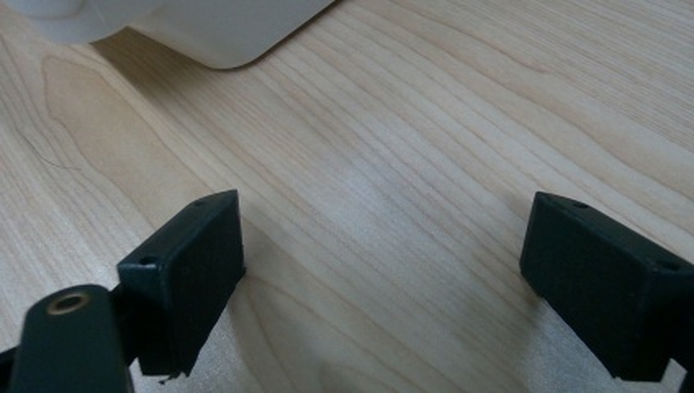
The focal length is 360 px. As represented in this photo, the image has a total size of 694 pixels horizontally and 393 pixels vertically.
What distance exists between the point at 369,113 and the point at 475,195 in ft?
0.151

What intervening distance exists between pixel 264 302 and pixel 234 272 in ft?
0.051

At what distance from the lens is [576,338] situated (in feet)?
0.300

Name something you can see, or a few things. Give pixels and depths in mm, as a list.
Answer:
- box (203, 28): 110 mm

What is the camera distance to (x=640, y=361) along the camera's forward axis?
2.39 inches

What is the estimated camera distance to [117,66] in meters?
0.139

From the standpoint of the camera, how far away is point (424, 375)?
0.287 feet

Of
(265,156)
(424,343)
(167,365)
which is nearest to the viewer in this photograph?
(167,365)

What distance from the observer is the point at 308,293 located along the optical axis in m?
0.097

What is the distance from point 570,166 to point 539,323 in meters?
0.054

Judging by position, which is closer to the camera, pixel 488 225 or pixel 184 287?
pixel 184 287

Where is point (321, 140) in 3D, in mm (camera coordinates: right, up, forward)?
(-8, 19, 121)

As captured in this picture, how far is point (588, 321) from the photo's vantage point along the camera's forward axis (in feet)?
0.226

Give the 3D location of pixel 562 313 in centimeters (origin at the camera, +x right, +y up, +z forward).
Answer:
(4.6, -2.5, 7.6)

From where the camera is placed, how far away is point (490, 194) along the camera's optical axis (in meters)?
0.111

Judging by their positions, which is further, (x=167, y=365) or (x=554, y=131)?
(x=554, y=131)

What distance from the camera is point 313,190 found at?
0.112m

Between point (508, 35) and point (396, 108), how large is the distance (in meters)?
0.063
